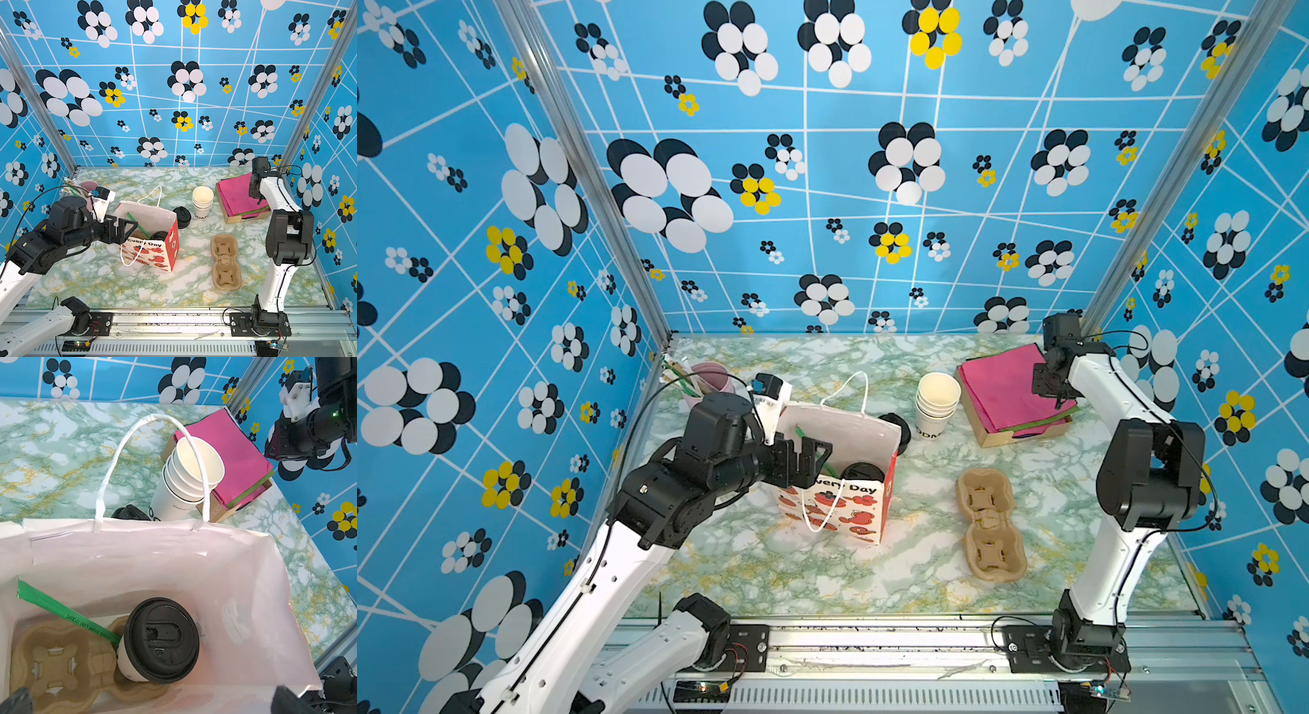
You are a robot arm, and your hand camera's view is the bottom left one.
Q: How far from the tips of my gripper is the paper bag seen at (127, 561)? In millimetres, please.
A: It measures 127 millimetres.
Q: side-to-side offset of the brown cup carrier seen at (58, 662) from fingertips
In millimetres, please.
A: Approximately 124 millimetres to the left.
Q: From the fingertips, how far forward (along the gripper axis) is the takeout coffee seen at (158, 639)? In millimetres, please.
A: I'd say 133 millimetres.
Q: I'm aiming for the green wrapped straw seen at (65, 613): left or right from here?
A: It's left for the green wrapped straw seen at (65, 613).
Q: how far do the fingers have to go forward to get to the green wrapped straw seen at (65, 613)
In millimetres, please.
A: The green wrapped straw seen at (65, 613): 128 millimetres.
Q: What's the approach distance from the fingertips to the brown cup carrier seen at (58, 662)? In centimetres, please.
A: Something like 18 centimetres.
